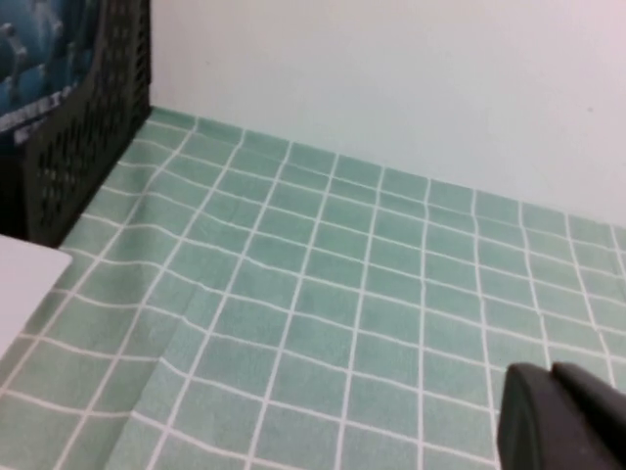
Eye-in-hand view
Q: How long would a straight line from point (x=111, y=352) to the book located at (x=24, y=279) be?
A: approx. 0.067 m
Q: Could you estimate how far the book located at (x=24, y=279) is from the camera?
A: approx. 0.313 m
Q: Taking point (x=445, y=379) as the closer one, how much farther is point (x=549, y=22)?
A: approx. 0.087 m
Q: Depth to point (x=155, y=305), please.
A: approx. 0.383 m
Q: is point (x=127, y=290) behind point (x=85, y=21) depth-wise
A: no
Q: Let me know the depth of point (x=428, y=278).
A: approx. 0.472 m
